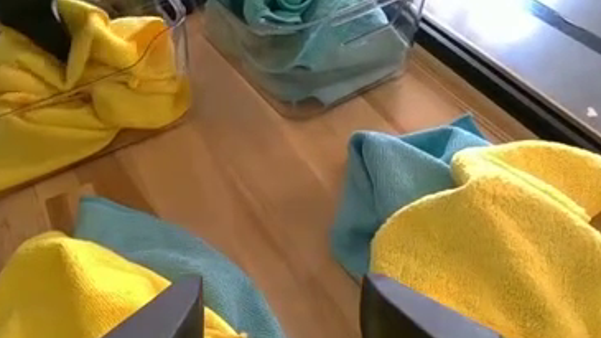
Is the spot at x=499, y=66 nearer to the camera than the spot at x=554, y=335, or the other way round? spot at x=554, y=335
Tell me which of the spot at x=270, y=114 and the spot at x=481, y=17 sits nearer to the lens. spot at x=270, y=114
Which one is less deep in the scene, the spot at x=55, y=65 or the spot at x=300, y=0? spot at x=55, y=65
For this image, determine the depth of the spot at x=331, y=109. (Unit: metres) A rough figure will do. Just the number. 0.52
